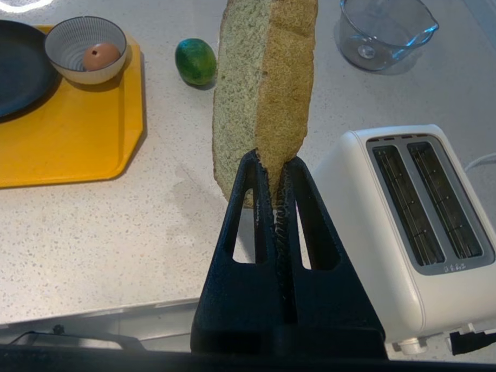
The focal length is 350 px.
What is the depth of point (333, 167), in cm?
42.0
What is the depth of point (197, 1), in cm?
69.4
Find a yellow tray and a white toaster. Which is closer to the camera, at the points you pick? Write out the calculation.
Yellow tray: at (68, 143), depth ≈ 51.8 cm
White toaster: at (415, 229), depth ≈ 34.4 cm
Comparison: 34.4 < 51.8
Closer to the camera: white toaster
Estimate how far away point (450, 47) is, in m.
0.743
